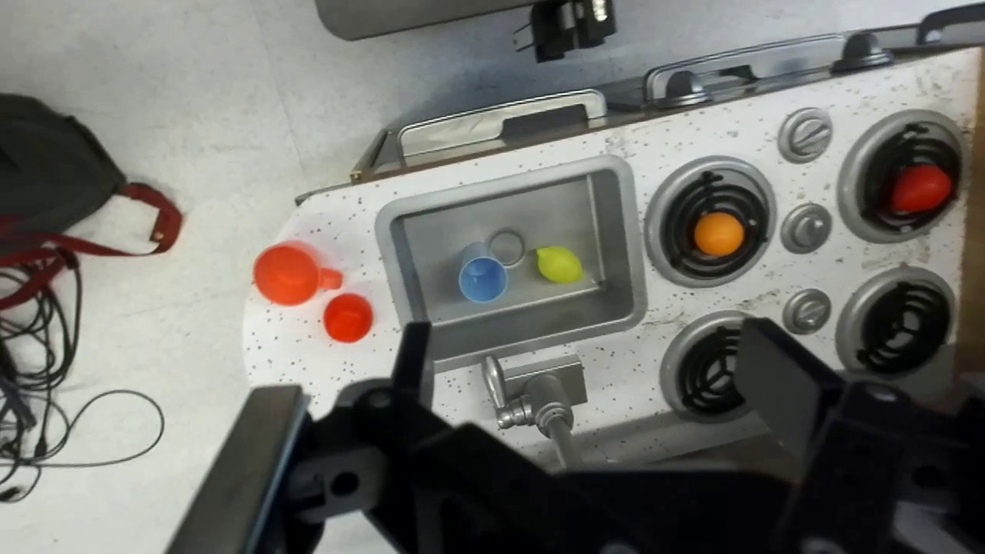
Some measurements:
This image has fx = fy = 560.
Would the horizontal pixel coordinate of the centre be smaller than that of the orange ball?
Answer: yes
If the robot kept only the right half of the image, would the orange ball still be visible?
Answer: yes
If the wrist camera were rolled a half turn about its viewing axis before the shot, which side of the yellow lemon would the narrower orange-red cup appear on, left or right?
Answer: right
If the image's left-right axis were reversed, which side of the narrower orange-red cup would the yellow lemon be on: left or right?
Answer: left
